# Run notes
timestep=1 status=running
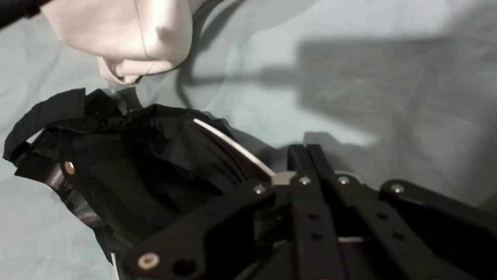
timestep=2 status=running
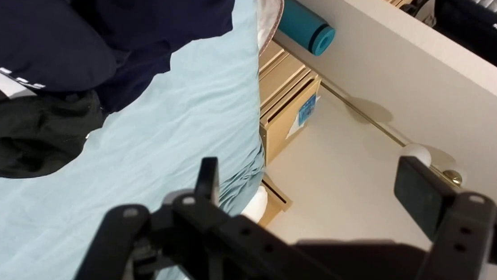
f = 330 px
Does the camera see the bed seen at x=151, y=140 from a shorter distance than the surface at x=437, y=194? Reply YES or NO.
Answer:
NO
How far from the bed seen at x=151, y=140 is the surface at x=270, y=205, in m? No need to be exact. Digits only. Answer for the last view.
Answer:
1.19
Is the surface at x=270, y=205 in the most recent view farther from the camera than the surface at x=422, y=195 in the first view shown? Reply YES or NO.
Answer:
YES
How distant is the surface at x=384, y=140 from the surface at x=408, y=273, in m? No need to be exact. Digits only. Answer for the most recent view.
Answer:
1.97
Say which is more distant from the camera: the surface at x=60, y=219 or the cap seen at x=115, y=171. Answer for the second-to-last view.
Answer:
surface at x=60, y=219
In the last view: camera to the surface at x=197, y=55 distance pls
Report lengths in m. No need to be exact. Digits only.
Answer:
0.58
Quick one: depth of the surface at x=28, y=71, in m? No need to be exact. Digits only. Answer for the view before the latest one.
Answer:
0.31
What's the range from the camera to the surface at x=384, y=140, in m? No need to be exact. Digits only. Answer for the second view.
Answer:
1.91
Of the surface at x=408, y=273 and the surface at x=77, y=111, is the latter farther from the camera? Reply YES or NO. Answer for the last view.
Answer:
YES
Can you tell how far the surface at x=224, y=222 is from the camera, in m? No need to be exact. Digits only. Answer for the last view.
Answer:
0.10
